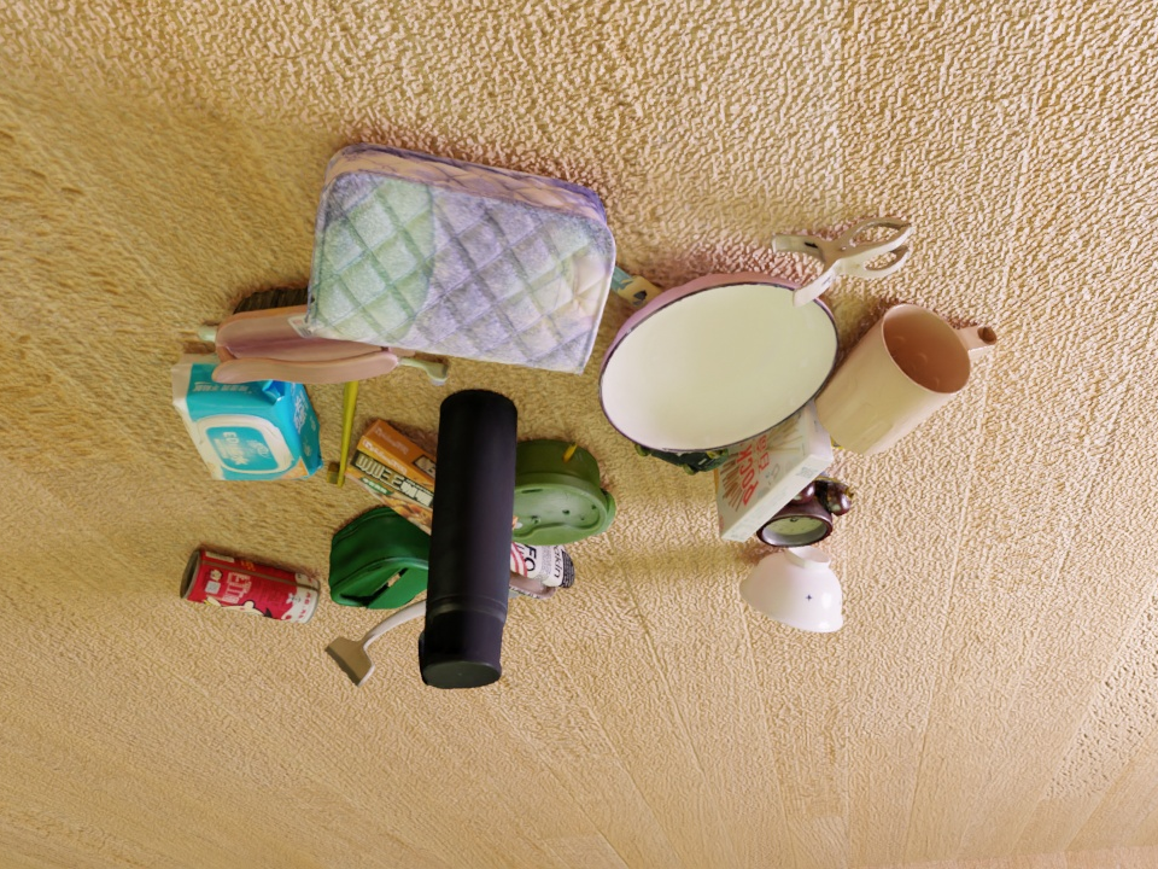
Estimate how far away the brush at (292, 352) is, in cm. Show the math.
Opposite edges: (215, 353), (399, 353)
Physical size parallel to the image plane: about 13.5 cm
Apparent size = 399 - 215 = 184 px
Focal length: about 1110 px
Depth = focal length * physical size / apparent size = 1110 * 13.5 / 184 = 81.4 cm
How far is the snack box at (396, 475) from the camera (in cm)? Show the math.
Opposite edges: (355, 444), (432, 501)
Physical size parallel to the image plane: about 8.6 cm
Apparent size = sqrt((432 - 355)^2 + (501 - 444)^2) = 96 px
Depth = focal length * physical size / apparent size = 1110 * 8.6 / 96 = 99.4 cm
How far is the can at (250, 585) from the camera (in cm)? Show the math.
Opposite edges: (184, 572), (317, 600)
Physical size parallel to the image plane: about 14.5 cm
Apparent size = sqrt((317 - 184)^2 + (600 - 572)^2) = 136 px
Depth = focal length * physical size / apparent size = 1110 * 14.5 / 136 = 118.3 cm
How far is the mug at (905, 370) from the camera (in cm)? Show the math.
Opposite edges: (856, 453), (984, 325)
Physical size parallel to the image plane: about 14.6 cm
Apparent size = sqrt((984 - 856)^2 + (453 - 325)^2) = 181 px
Depth = focal length * physical size / apparent size = 1110 * 14.6 / 181 = 89.5 cm
